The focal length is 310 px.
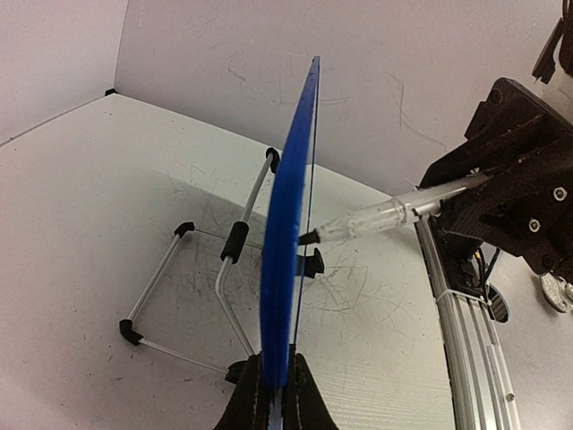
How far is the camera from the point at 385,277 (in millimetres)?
397

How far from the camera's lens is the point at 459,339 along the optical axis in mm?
324

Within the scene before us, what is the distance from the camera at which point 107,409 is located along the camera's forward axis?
0.168 meters

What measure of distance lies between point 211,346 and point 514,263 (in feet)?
2.243

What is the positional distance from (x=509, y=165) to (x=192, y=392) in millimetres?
251

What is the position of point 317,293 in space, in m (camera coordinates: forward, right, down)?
(0.336, 0.044, 0.095)

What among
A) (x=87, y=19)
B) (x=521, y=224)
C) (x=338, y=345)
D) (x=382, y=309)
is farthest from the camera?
(x=87, y=19)

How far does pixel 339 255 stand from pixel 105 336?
0.984ft

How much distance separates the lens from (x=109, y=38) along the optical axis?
1.742 feet

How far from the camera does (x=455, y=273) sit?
0.422 metres

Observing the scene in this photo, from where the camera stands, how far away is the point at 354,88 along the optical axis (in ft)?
1.805

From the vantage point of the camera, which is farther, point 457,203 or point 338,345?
point 338,345

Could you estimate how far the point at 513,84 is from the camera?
11.8 cm

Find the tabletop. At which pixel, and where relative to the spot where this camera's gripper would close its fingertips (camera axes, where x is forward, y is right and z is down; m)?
(385,305), offset (0.260, 0.133, 0.068)

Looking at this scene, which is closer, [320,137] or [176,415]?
[176,415]

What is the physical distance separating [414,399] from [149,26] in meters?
0.791

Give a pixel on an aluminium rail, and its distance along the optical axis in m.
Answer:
[466,340], 0.324 m

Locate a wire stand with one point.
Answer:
(235, 243)

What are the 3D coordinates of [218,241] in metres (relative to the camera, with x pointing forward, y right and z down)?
(0.351, -0.071, 0.037)

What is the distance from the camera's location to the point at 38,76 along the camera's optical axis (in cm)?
39.1

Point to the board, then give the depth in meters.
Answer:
[286, 242], 0.051 meters
